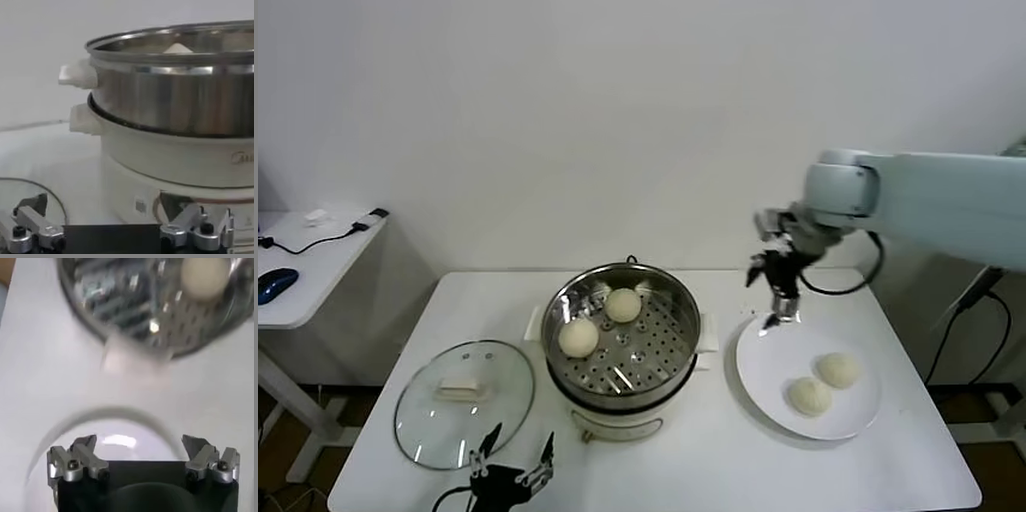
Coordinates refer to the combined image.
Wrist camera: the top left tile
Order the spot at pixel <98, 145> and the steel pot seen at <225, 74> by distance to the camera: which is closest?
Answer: the steel pot seen at <225, 74>
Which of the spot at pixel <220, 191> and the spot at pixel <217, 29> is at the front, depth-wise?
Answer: the spot at pixel <220, 191>
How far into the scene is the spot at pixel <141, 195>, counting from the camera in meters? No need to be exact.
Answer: 0.32 metres
